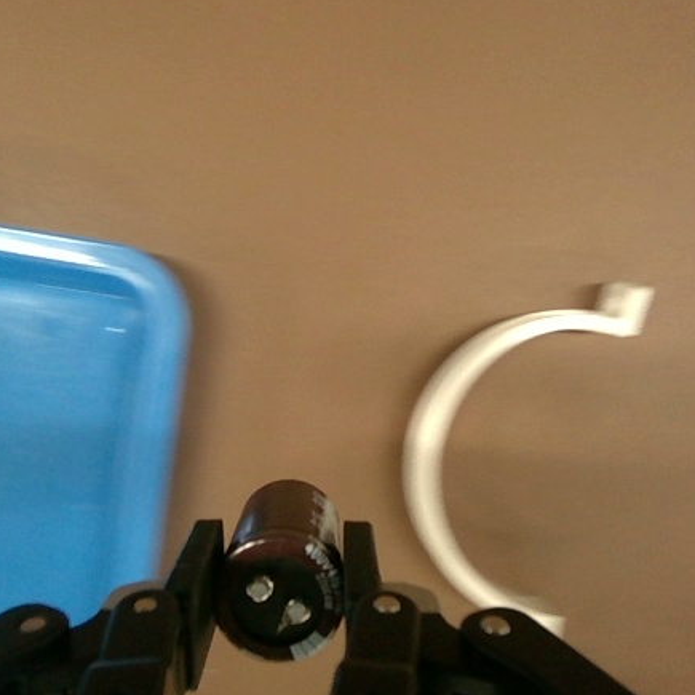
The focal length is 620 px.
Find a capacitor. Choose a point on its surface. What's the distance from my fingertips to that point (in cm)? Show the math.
Where the fingertips would meet: at (280, 579), depth ~ 16.4 cm
Capacitor: at (280, 585), depth ~ 13.6 cm
Forward = object depth - fingertip depth = 13.6 - 16.4 = -2.8 cm
Right of the fingertips ~ 0.2 cm
Down from the fingertips ~ -0.9 cm
Distance = sqrt(forward**2 + right**2 + down**2) = sqrt((-2.8)**2 + 0.2**2 + (-0.9)**2) = 2.9 cm
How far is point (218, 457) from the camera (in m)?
0.318
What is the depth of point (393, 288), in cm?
31.8
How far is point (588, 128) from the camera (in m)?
0.320
